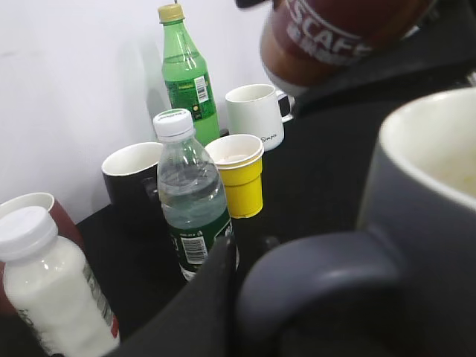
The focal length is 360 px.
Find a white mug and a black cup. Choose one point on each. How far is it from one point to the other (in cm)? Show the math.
White mug: pixel (251, 104), depth ≈ 56.6 cm
Black cup: pixel (126, 196), depth ≈ 42.0 cm
Gap in the image plane ≈ 19.8 cm
Depth gap = 56.6 - 42.0 = 14.6 cm
Distance = √(gap in the image plane² + depth gap²) = √(19.8² + 14.6²) = 24.6 cm
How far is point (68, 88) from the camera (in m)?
0.464
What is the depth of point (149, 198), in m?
0.406
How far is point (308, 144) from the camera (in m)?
0.580
